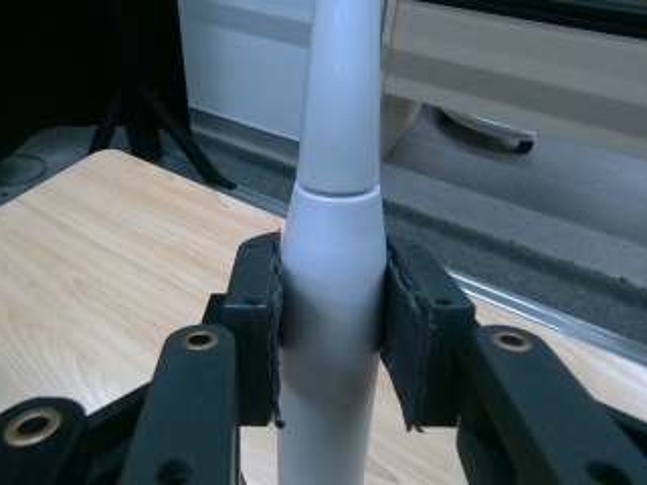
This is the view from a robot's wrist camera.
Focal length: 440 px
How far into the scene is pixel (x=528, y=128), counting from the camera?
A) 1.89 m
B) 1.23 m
B
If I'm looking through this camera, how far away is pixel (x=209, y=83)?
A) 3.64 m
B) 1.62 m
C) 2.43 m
B
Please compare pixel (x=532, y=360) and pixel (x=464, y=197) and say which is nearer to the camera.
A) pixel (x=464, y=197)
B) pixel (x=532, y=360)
B
